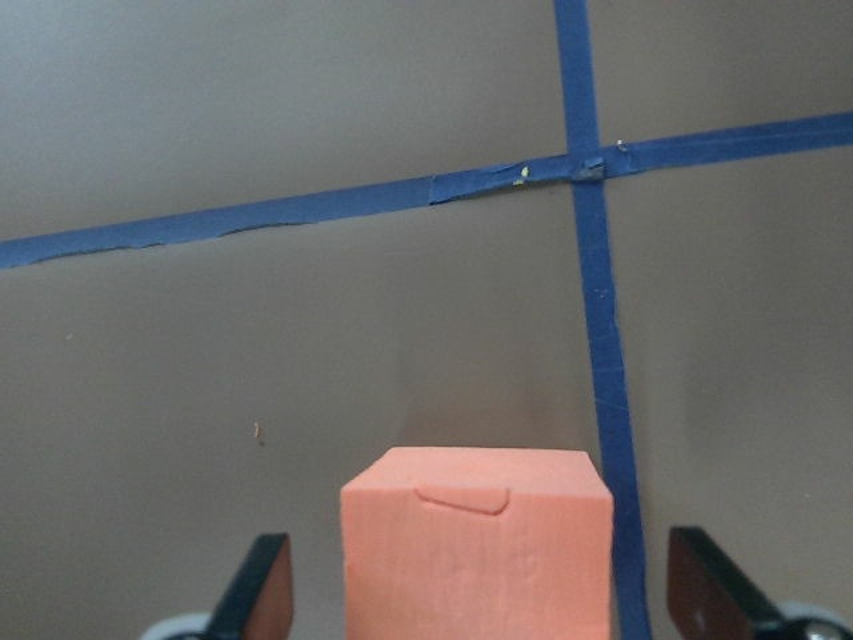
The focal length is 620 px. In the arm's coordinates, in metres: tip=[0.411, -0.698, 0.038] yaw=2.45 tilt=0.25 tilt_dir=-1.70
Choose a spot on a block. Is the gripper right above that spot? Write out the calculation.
Block: at (477, 555)
Spot straight below the gripper: (475, 544)
Gap right in the image ≈ 0.003 m
Gap up in the image ≈ 0.004 m
Image right, in the arm's axes = (cos(yaw), sin(yaw)) = (cos(2.45), sin(2.45)) = (-0.770, 0.638)
Image up, in the arm's axes = (-sin(yaw), cos(yaw)) = (-0.638, -0.770)
Move = gap right × image right + gap up × image up = 0.003 × (-0.770, 0.638) + 0.004 × (-0.638, -0.770) = (-0.005, -0.001) m
New position = tip + move = (0.411, -0.698) + (-0.005, -0.001) = (0.406, -0.699) m
Length of the move = √((-0.005)² + (-0.001)²) = 0.005 m
Lined up (within 0.02 m)? 0.005 < 0.02, so yes
